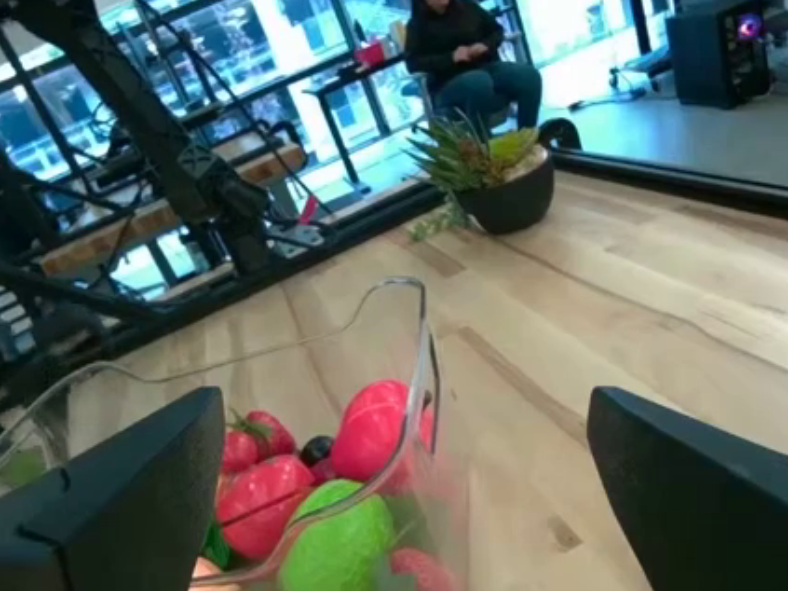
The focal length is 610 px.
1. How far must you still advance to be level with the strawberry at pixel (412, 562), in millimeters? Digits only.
93
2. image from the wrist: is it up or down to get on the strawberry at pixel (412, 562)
down
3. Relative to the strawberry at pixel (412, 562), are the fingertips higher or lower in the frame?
higher
